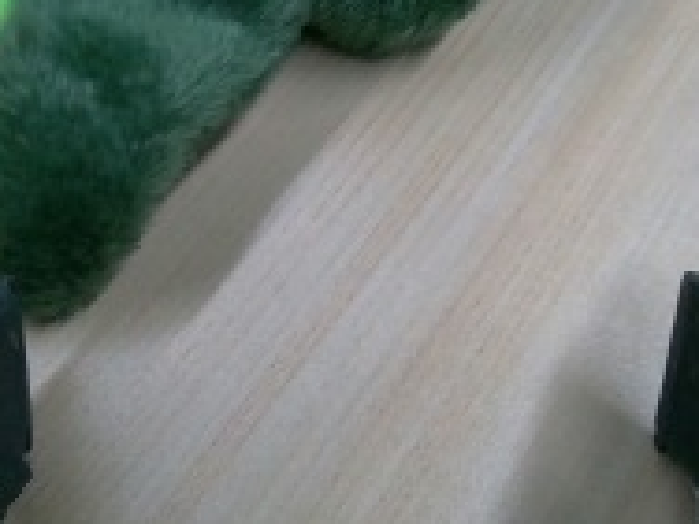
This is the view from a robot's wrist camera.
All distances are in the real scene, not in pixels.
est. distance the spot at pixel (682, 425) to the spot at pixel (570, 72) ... 6.3 centimetres.
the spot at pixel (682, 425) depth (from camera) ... 9.4 centimetres.
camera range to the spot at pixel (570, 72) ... 13.3 centimetres.
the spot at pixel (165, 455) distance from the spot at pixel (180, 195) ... 3.8 centimetres.
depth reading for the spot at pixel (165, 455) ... 10.0 centimetres.
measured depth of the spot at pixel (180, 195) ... 11.7 centimetres.
